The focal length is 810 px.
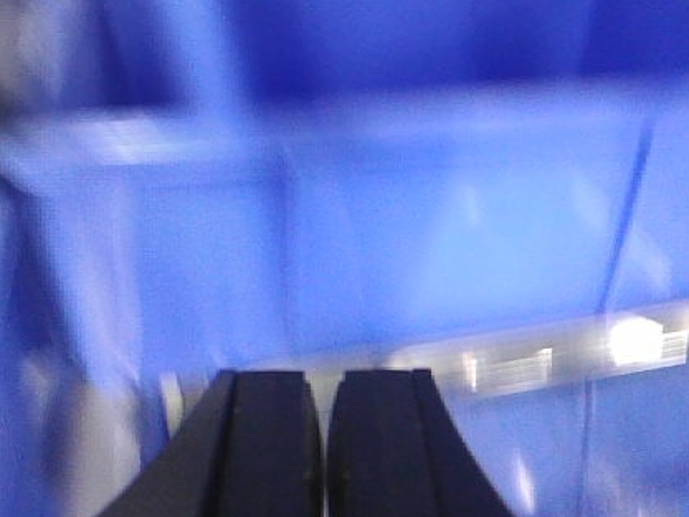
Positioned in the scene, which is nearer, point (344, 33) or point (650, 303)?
point (650, 303)

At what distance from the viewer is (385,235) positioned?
0.439 m

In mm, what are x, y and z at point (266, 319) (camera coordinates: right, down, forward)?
(-43, 34, 459)

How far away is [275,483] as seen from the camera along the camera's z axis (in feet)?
0.310

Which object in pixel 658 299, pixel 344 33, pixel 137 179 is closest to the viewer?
pixel 137 179

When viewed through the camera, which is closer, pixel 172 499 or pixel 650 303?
pixel 172 499

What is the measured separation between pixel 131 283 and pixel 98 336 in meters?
0.040

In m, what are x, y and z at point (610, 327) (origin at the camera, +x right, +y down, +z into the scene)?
(0.163, 0.042, 0.519)

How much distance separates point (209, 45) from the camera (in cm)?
56.4

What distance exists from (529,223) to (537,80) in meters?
0.342

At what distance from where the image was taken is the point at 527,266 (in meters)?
0.478

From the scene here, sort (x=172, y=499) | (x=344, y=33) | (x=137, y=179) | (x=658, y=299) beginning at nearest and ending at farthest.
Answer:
(x=172, y=499) → (x=137, y=179) → (x=658, y=299) → (x=344, y=33)

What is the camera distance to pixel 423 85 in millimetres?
752

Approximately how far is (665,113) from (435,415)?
36.7cm

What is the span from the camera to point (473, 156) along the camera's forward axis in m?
0.417

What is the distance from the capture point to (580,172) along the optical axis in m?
0.439

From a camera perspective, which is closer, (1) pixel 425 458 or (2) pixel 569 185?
(1) pixel 425 458

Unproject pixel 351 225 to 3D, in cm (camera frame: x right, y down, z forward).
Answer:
(0.4, -1.7, 42.7)

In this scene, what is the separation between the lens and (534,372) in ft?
1.667

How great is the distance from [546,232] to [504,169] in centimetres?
5.7

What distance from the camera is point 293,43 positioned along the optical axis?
0.709 metres

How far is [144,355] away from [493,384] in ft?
0.674

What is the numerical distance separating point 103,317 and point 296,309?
10.4cm
